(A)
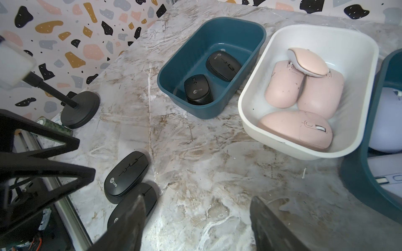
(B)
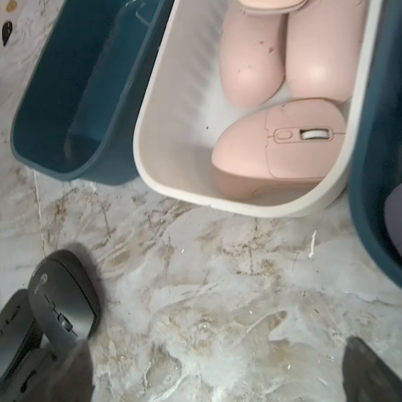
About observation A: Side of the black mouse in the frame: left.
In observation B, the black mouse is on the left.
